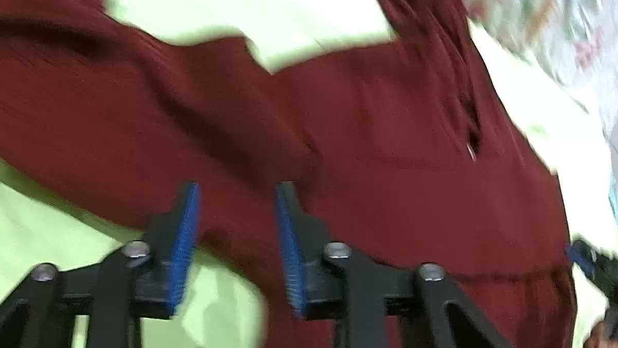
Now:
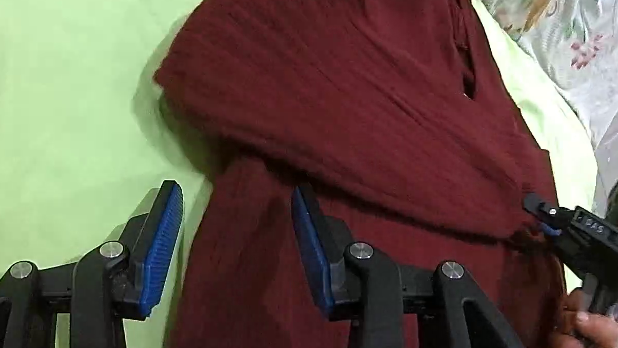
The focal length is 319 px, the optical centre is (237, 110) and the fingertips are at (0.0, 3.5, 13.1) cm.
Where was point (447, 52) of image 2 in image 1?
[451, 113]
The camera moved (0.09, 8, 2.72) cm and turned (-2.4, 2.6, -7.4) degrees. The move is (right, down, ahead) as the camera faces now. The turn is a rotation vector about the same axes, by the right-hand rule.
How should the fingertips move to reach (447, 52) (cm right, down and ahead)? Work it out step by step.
In image 1: (451, 113)
Lens distortion: too large to triangulate
Depth ≈ 25.6 cm
Right of the camera ≈ 20.3 cm
Down from the camera ≈ -5.7 cm
From the fingertips = (right, down, depth) - fingertips = (20.3, -5.7, 25.6) - (0.0, 3.5, 13.1) = (20.3, -9.2, 12.5) cm
Would the fingertips close on that exact spot? no
